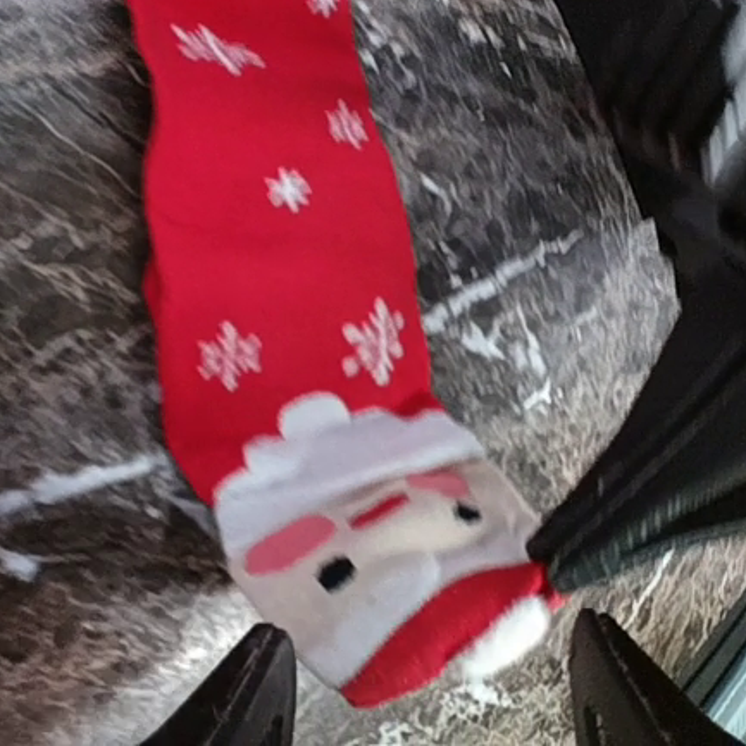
To reach the red fabric at 245,262, which vertical direction in the picture must the red sock travel? Answer: Up
I need the red sock at the red fabric at 245,262. Do I move it left or right in the picture? Answer: Left
